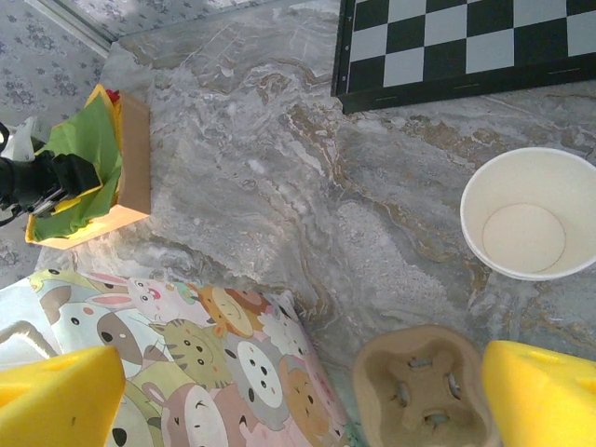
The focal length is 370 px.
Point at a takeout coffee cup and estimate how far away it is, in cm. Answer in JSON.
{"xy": [528, 204], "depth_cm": 31.0}
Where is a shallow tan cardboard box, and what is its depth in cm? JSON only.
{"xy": [133, 207], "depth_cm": 52.6}
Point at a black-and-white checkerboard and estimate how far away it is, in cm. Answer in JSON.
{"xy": [404, 42], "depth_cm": 38.1}
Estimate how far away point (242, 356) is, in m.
0.252
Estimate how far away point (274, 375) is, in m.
0.265
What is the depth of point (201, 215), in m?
0.504
